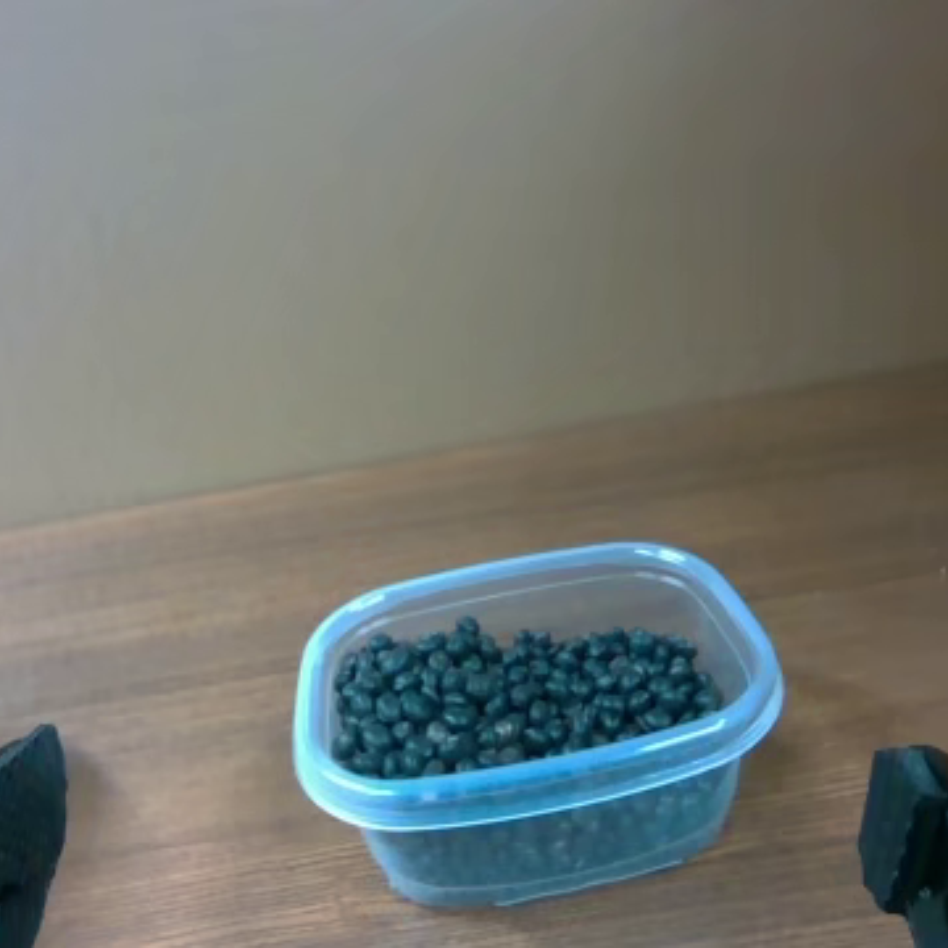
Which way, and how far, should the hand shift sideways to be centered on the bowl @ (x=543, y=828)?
19 mm to the right.
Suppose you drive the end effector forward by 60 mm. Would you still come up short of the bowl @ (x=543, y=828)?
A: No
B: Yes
B
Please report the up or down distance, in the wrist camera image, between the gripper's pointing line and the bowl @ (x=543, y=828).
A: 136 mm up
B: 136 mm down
B
